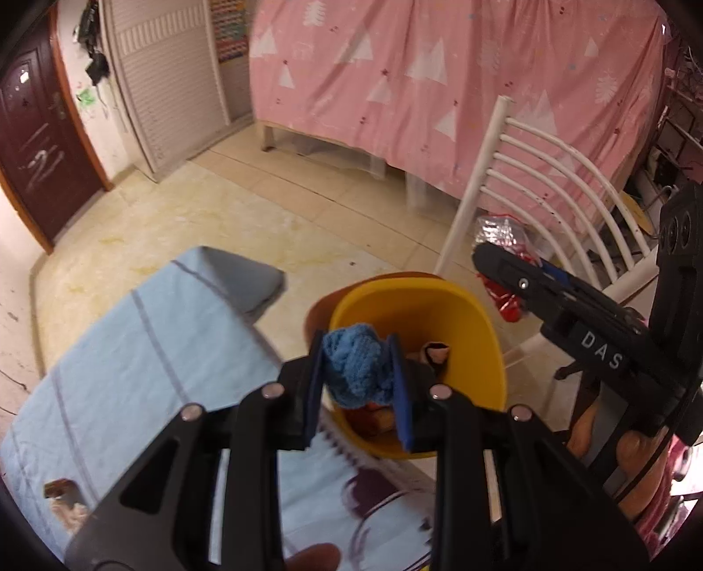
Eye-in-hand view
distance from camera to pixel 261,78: 120 cm
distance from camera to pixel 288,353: 93 cm
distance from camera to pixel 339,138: 126 cm
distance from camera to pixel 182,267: 22 cm
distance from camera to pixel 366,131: 116 cm
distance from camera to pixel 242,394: 17 cm
